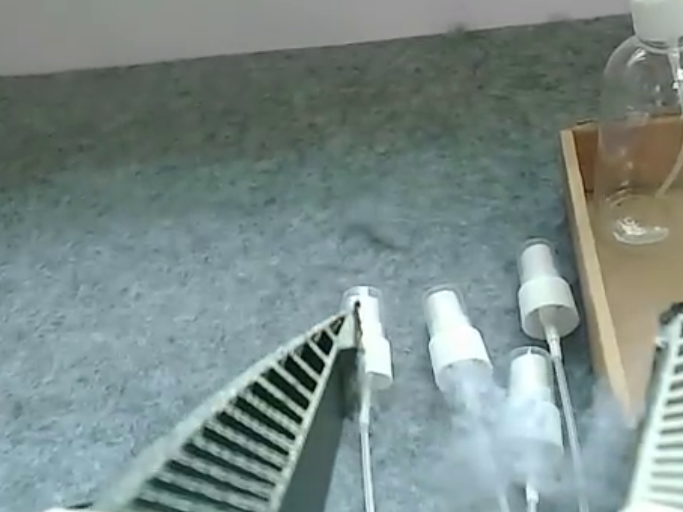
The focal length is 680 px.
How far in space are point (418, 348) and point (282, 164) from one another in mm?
153

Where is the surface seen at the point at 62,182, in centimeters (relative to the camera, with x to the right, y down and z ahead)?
(-17.1, -4.5, 42.7)

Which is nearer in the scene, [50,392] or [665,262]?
[665,262]

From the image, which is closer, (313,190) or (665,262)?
(665,262)

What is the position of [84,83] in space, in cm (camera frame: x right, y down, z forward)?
(-18.6, -12.5, 50.1)

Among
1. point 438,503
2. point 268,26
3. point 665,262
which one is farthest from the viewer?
point 268,26

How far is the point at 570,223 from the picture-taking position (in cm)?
29.0

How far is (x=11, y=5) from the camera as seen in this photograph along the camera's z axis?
1.595ft

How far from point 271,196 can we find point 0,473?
0.591 feet

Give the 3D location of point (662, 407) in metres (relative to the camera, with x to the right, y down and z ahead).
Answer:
(0.048, 0.022, 0.100)

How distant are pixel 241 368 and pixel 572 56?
27.0 cm

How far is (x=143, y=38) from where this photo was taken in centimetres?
49.1

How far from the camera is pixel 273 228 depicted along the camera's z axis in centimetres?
36.1

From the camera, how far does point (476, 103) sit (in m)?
0.394

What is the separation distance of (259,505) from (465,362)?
0.598 ft

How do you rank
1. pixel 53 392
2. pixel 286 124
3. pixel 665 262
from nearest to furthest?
pixel 665 262 → pixel 53 392 → pixel 286 124

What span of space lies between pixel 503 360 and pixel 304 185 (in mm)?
155

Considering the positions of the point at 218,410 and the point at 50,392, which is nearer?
the point at 218,410

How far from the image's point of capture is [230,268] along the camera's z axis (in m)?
0.348

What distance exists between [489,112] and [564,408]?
0.629ft

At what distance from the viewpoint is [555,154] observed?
1.154 feet

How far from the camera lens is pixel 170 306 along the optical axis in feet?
1.115

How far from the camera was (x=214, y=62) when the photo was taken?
1.592ft
